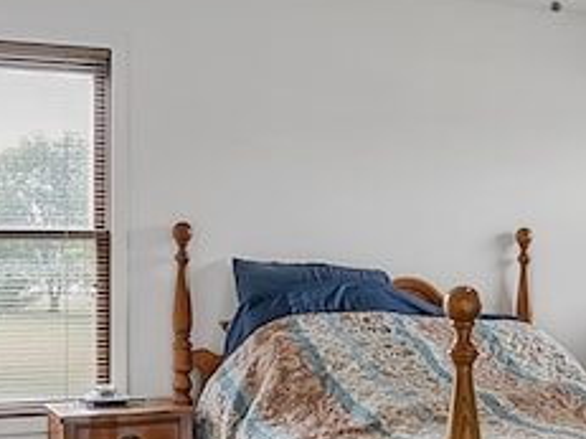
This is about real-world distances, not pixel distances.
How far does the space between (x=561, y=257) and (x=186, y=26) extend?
2020 mm

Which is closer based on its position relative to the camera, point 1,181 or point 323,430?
point 323,430

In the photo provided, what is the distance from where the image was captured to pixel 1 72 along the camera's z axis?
445 cm

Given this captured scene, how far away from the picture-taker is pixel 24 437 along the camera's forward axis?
4367 mm

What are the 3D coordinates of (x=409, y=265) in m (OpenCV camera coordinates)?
(0.51, 0.20, 4.96)

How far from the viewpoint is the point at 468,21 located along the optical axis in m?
5.15

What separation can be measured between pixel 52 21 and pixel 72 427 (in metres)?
1.57

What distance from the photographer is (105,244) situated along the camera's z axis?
452cm

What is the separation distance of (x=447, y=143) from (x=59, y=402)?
2007 mm

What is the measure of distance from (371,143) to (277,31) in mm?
616

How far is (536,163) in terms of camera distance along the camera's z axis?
526 cm

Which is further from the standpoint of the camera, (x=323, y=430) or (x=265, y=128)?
(x=265, y=128)

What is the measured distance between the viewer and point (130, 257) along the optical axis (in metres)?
4.52

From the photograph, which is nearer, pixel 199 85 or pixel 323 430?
pixel 323 430

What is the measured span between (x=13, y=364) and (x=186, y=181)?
974 millimetres

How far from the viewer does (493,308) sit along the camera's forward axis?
16.8ft

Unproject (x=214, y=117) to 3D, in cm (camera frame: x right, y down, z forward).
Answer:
(-31, -41, 467)

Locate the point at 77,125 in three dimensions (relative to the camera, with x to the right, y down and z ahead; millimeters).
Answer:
(-839, -363, 4555)

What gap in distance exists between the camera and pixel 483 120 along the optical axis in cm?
516

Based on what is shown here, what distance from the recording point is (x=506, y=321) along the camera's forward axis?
4.63 m

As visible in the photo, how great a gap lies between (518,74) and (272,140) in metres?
1.26
